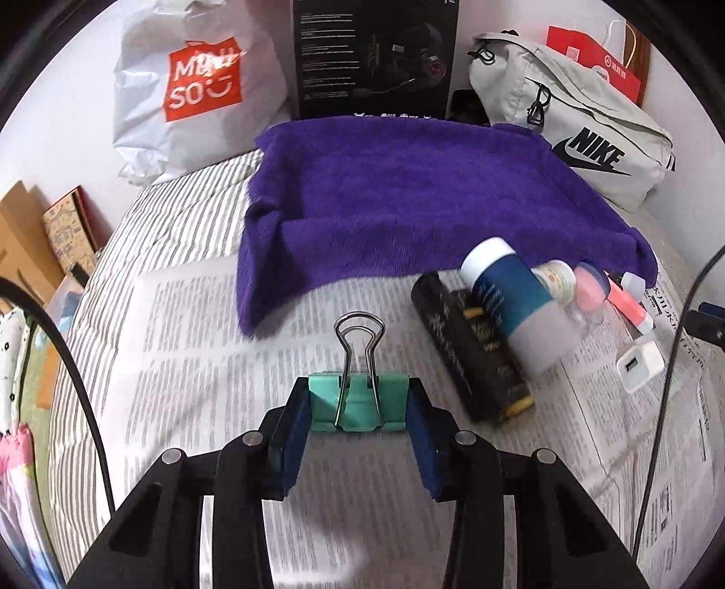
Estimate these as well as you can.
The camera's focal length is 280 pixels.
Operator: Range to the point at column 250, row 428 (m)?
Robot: 0.115 m
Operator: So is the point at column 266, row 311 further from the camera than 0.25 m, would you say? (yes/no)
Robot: No
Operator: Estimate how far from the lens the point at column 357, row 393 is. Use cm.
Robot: 10.6 cm
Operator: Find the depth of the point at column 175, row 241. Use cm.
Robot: 19.7 cm
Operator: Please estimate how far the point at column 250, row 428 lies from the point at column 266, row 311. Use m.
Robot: 0.062 m
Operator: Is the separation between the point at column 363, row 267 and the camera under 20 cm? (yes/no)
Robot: Yes
